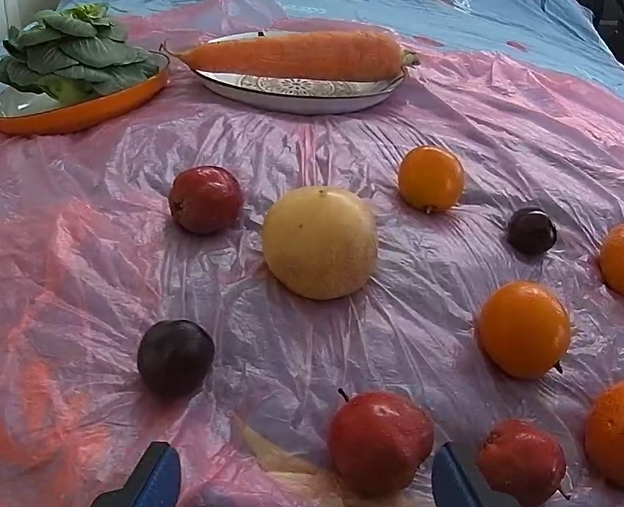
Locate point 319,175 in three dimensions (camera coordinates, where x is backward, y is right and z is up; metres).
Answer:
(-0.259, 0.005, 0.045)

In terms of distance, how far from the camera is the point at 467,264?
214 millimetres

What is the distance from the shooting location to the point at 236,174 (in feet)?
0.822

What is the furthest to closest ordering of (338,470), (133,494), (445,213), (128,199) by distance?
(445,213) → (128,199) → (338,470) → (133,494)

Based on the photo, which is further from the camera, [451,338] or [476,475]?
[451,338]

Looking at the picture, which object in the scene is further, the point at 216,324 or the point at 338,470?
the point at 216,324

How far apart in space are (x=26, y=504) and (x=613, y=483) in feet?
0.706

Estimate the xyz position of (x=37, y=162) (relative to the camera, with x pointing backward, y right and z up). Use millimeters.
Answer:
(-247, -173, 66)

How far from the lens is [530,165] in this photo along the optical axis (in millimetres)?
285

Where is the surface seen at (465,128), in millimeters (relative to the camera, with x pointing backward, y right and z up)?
(-317, 114, 97)

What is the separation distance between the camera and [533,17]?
1.002 meters

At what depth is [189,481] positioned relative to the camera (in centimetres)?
12.2

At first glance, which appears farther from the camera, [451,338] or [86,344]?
[451,338]

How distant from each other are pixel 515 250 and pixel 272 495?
181 millimetres

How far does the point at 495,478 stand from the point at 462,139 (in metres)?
0.246

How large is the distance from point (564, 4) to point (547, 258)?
1292mm

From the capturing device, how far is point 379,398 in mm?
135

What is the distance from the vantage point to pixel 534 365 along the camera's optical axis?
162 mm

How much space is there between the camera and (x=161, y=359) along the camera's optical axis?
0.142m

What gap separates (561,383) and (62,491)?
0.196m

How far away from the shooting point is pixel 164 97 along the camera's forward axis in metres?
0.354

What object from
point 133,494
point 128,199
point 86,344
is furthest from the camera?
point 128,199
